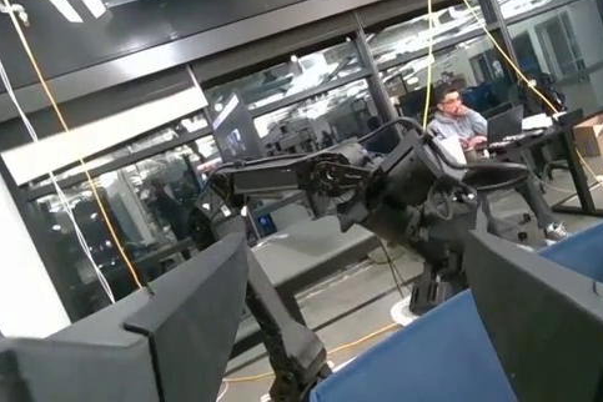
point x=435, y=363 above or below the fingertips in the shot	below
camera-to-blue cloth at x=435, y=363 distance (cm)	37
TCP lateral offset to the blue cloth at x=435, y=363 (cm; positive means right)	+9
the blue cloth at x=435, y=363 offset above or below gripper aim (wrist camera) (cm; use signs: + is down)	+24
